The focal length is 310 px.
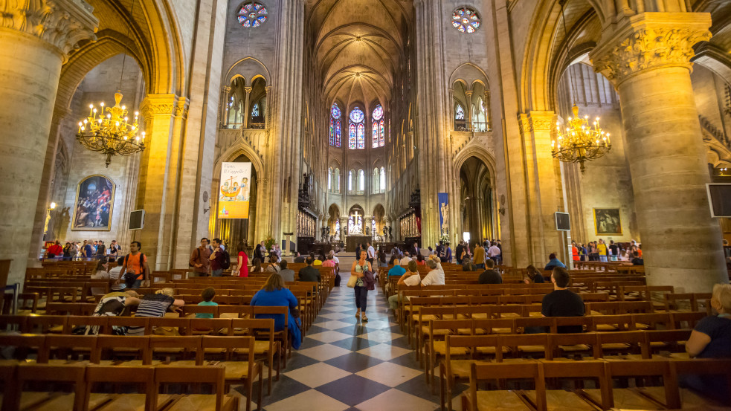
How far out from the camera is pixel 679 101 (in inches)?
187

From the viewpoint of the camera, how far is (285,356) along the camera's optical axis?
3559mm

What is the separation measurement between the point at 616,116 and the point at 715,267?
69.3 feet

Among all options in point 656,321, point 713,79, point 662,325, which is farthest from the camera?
point 713,79

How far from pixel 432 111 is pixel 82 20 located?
17.1m

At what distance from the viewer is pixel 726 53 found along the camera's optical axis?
10.7 metres

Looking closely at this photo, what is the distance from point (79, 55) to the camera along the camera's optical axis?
11.0 meters

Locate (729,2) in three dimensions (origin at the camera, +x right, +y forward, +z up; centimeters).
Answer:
(997, 859, 557)

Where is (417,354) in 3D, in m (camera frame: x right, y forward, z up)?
(0.61, 3.68, -1.75)

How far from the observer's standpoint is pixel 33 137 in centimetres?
409

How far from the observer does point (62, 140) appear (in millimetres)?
16281

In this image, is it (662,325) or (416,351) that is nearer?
(416,351)

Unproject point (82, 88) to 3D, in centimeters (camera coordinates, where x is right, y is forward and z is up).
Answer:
(-1575, 1747, 655)

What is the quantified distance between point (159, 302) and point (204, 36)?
9.64 metres

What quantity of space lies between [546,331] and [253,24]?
23769 millimetres

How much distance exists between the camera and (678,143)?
4648 millimetres

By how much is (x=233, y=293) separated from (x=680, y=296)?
5.83 meters

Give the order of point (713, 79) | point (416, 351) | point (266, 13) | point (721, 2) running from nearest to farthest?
point (416, 351) → point (721, 2) → point (713, 79) → point (266, 13)

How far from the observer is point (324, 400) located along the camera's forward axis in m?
2.69

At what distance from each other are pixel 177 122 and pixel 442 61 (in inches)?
629

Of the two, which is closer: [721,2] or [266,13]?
[721,2]

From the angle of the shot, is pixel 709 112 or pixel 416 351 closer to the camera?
pixel 416 351

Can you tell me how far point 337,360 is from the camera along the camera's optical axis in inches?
145
